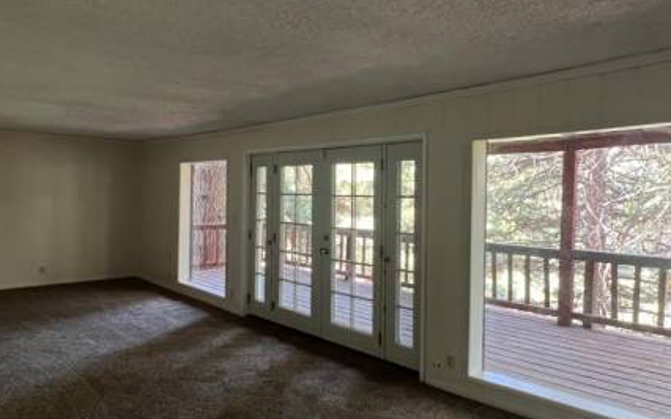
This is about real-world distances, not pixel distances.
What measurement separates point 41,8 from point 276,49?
1.07 meters

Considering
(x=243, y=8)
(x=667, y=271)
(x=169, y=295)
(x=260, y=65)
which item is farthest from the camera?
(x=169, y=295)

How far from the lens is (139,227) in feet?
26.8

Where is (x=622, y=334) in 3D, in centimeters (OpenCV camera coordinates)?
(310, 134, 491)

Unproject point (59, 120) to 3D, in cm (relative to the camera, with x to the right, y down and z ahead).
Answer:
(-319, -105, 596)

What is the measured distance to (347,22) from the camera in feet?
7.35

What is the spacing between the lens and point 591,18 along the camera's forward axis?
2.06m

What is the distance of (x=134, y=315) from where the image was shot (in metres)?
5.86

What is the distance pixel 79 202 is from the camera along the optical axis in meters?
7.85

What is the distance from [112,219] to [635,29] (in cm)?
788

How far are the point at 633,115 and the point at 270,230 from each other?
3.97m

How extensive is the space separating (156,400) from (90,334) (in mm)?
1987

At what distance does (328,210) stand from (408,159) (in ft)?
3.76

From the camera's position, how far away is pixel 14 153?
729 centimetres

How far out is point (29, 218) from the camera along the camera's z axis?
747cm

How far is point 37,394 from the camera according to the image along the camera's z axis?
3.68 metres

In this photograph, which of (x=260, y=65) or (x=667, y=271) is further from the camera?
(x=667, y=271)

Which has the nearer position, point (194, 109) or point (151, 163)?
point (194, 109)

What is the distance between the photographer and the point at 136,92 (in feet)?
13.2

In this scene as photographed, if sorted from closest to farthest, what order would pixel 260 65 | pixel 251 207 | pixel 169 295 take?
pixel 260 65
pixel 251 207
pixel 169 295

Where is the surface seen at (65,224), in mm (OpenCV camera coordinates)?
(-4035, 209, 7759)

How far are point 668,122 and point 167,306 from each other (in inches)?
226

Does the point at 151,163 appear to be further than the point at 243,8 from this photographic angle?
Yes
